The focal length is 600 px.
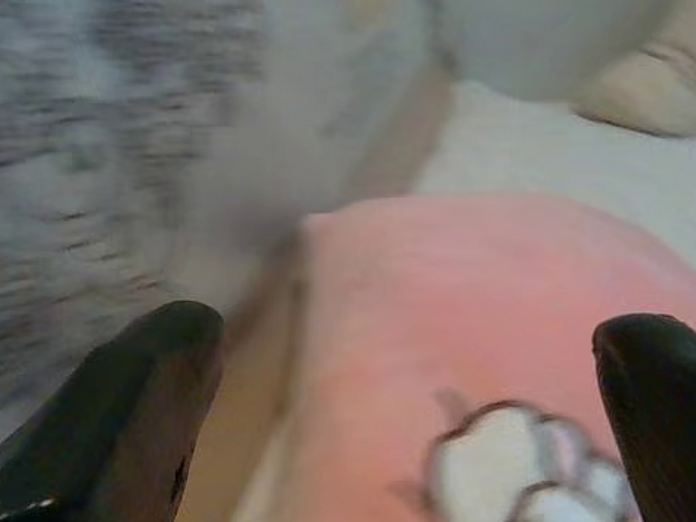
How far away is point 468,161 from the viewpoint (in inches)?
32.91

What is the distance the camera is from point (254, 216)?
15.51 inches

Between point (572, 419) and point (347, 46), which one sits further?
point (347, 46)

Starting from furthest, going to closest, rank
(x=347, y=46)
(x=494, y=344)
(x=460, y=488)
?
(x=347, y=46) > (x=494, y=344) > (x=460, y=488)

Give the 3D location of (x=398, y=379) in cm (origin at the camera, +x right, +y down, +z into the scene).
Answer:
(1.8, 4.4, 21.8)

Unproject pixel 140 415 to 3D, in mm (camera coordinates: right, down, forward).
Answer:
(-24, 18, 68)

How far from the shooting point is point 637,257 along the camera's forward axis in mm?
320

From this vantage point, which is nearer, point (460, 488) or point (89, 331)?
point (460, 488)

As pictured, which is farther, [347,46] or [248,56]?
[347,46]

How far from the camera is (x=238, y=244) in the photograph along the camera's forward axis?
0.38 meters

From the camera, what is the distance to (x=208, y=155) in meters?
0.33

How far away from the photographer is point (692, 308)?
281mm

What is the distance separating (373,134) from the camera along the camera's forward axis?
68.4cm

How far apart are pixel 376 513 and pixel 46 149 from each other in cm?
17.3

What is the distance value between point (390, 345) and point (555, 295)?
8.5 centimetres

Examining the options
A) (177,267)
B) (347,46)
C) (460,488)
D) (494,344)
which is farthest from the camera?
(347,46)

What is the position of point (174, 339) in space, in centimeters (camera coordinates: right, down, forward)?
(-2.4, 1.1, 8.4)

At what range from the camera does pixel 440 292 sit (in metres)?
0.26

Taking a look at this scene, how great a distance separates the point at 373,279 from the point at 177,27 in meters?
0.16

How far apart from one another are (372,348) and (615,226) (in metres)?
0.21

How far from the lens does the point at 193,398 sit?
90 mm

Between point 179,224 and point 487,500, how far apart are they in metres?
0.21

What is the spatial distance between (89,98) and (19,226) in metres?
0.07
